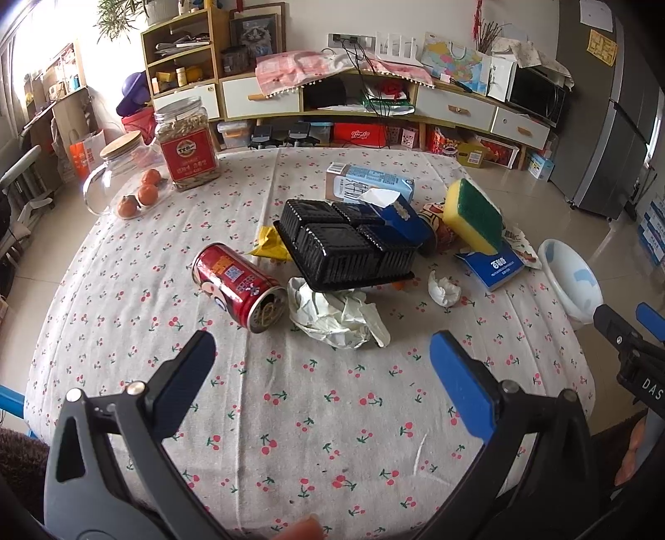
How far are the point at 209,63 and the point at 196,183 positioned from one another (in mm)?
1137

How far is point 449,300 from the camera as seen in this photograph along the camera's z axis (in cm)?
23.8

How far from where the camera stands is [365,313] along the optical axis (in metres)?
0.186

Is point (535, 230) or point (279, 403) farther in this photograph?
point (535, 230)

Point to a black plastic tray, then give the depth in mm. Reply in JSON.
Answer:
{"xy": [345, 244], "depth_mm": 201}

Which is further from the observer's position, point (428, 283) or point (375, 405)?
point (428, 283)

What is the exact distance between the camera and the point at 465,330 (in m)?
0.228

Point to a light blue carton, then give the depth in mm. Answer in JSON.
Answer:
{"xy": [369, 182], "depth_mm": 321}

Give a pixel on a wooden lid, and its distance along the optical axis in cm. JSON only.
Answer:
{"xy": [120, 144], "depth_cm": 28.6}

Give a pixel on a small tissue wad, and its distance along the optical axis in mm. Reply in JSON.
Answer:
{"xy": [444, 289], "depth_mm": 245}

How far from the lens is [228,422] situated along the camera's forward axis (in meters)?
0.169

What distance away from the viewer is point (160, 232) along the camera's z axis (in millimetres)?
321

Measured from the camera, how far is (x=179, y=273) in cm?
27.3

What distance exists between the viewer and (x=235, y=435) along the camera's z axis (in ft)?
0.532

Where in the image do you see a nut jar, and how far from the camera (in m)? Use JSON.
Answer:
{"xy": [188, 145], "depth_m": 0.341}

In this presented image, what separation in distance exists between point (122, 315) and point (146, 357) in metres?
0.072

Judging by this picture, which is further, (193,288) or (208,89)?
(208,89)

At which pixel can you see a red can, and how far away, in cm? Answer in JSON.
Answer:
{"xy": [240, 287], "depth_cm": 19.9}

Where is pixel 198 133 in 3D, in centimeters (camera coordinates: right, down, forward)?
(-19.6, -20.5, 33.8)

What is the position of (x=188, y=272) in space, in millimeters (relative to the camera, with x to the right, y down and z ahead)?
(-157, 13, 274)

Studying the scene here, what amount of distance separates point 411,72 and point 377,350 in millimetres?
1256

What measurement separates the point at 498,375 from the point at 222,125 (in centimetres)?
138.6

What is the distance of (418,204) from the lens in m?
0.367
